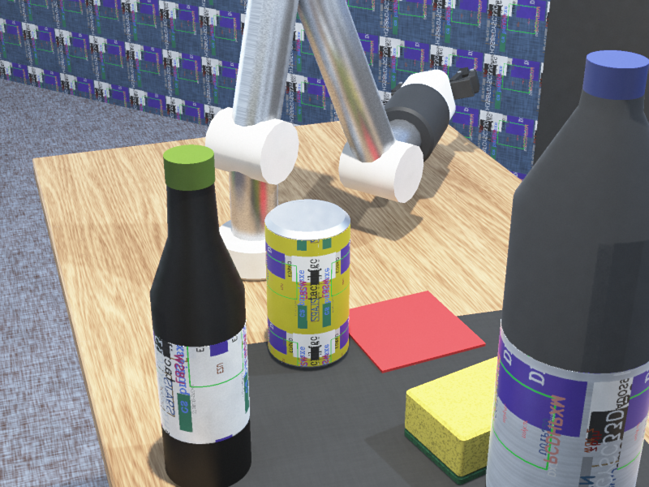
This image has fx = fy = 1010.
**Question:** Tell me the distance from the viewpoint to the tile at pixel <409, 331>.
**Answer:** around 84.7 cm

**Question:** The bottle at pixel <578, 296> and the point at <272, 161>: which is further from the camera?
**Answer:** the point at <272, 161>

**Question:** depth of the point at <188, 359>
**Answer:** around 62.6 cm

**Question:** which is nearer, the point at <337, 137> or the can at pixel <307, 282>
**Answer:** the can at pixel <307, 282>

